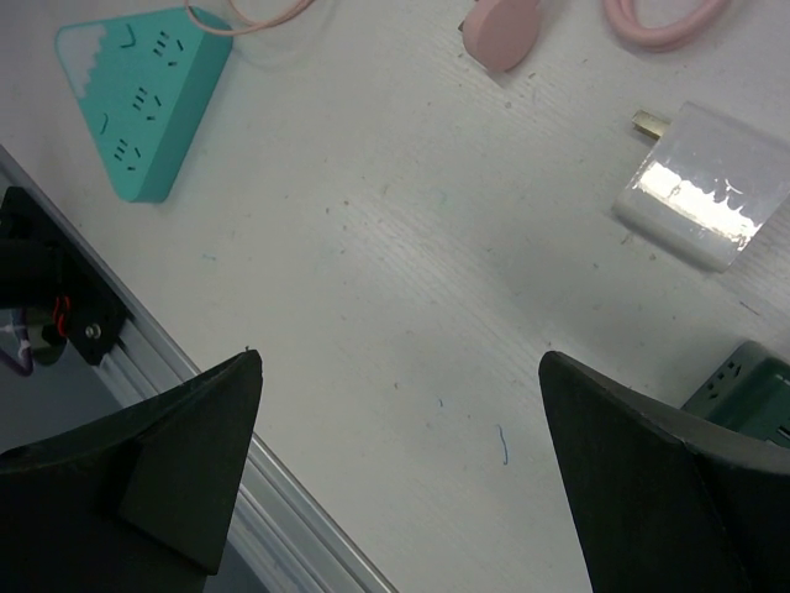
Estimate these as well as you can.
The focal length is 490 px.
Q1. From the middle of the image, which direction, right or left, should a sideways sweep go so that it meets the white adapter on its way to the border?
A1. right

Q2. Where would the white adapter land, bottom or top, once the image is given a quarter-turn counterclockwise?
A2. top

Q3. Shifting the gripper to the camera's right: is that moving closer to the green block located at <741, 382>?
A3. yes

